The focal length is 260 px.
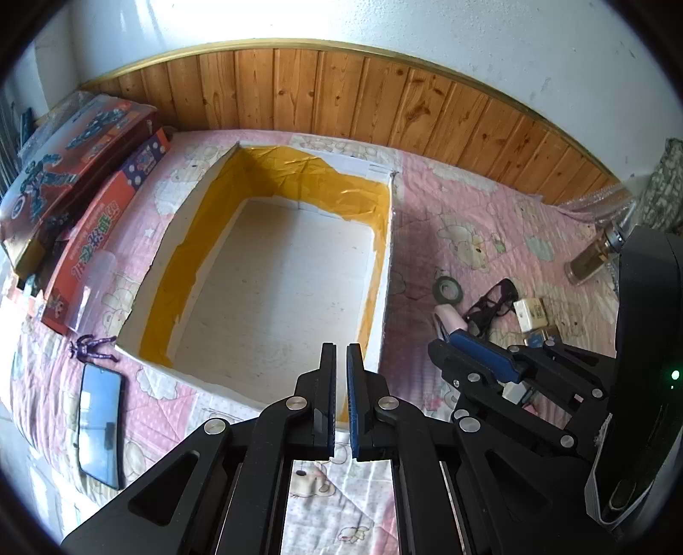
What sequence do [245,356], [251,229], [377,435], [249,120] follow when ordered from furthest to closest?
[249,120] > [251,229] > [245,356] > [377,435]

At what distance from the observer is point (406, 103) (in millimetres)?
454

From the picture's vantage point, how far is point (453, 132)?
0.491 m

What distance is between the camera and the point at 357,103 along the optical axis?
0.470 m

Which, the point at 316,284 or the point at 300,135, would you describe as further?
the point at 300,135

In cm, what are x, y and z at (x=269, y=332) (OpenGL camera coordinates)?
(-8.5, -6.4, -31.5)

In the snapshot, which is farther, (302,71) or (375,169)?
(302,71)

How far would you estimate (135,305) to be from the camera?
0.196 metres

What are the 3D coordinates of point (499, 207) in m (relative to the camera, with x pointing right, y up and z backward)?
(0.377, 0.172, -0.513)

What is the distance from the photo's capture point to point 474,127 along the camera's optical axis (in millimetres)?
467

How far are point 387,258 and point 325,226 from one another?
0.608 ft

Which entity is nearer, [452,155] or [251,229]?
[251,229]

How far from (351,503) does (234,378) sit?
205mm

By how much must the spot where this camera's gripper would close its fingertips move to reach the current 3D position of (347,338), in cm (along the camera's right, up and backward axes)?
(1.2, -3.7, -19.5)

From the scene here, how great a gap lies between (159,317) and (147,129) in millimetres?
441

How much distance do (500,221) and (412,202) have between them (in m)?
0.220

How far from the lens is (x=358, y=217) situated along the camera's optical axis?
402mm

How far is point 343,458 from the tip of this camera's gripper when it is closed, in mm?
206

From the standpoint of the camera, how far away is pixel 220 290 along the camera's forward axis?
332mm

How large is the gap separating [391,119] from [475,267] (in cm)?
36.7

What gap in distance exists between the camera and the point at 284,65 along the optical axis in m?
0.397

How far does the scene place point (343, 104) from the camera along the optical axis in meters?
0.477

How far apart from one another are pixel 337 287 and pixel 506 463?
31.8 centimetres

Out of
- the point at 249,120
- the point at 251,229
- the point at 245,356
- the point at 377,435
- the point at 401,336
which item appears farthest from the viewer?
the point at 249,120

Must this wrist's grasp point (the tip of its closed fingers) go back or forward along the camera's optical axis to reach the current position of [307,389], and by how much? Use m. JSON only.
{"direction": "back", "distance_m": 0.042}

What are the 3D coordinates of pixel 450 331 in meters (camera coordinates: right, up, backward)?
(0.145, -0.064, -0.314)

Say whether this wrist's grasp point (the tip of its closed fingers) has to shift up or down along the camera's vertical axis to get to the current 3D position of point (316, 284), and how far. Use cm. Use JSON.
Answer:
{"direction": "up", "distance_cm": 3.1}
